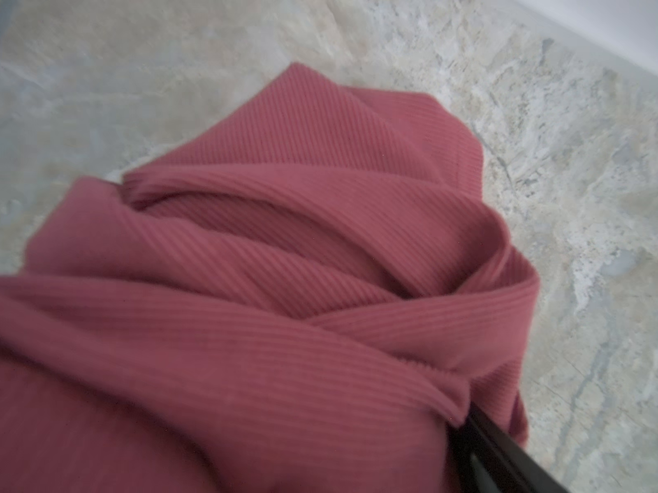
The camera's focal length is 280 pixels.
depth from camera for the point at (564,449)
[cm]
11.8 cm.

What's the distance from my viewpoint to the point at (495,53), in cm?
12.6 cm.

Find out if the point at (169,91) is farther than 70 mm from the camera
Yes.

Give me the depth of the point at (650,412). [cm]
12.5 cm.

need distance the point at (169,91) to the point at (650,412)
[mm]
247 mm.

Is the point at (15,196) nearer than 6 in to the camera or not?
Yes.

